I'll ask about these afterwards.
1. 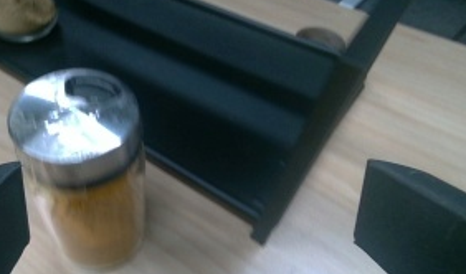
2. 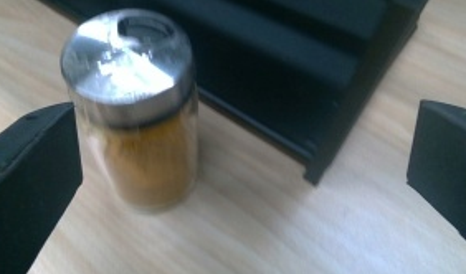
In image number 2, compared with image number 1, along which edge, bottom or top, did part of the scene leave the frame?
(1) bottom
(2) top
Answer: (2)
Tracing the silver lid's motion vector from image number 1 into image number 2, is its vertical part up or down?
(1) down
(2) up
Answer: (2)
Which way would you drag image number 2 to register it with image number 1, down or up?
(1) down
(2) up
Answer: (1)
